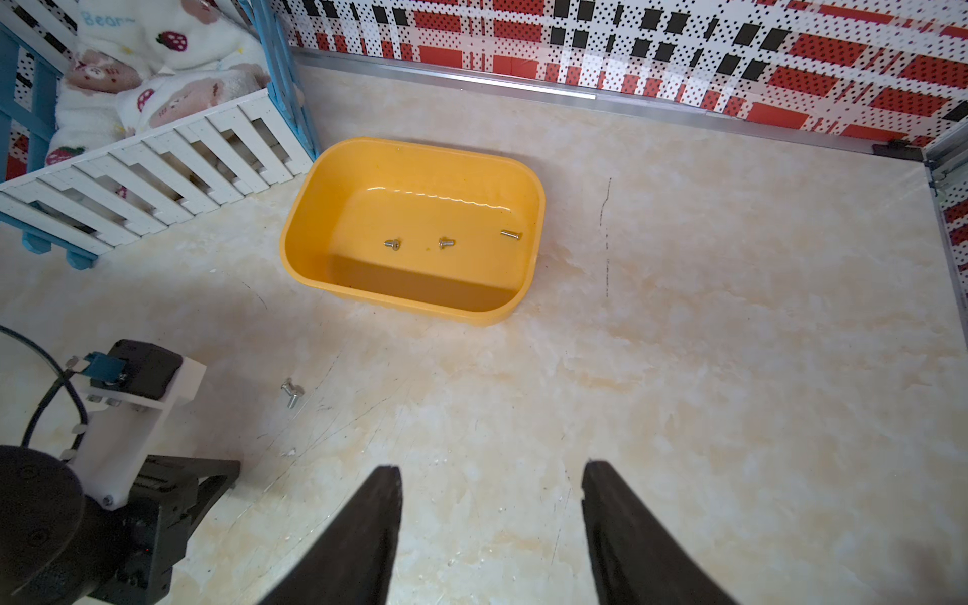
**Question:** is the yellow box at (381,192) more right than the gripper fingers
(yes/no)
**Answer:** no

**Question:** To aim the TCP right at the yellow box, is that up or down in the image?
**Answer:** up

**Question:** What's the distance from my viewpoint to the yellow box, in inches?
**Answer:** 16.3 in

